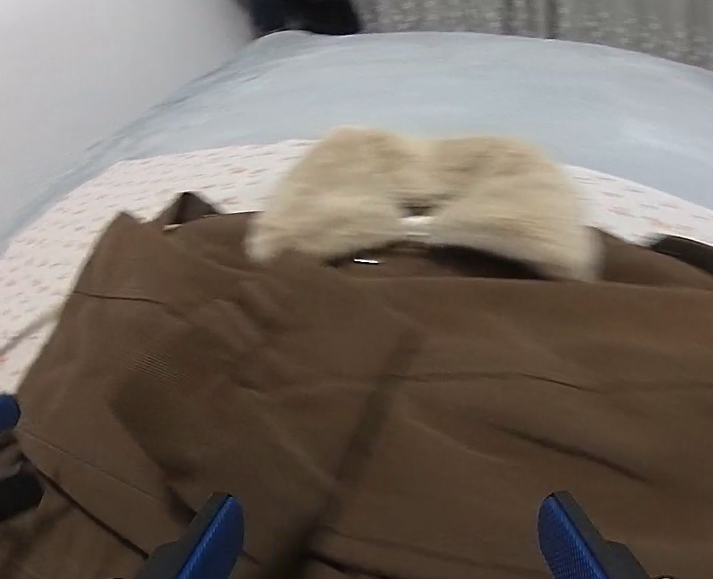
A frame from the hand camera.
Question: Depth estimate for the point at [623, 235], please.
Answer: 374 mm

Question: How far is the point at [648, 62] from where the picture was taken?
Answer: 900 mm

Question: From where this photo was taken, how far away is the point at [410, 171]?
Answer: 411 mm

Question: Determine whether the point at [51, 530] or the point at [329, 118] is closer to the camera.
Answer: the point at [51, 530]

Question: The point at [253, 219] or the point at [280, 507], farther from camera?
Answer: the point at [253, 219]

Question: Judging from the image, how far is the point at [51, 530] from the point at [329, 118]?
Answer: 667 mm

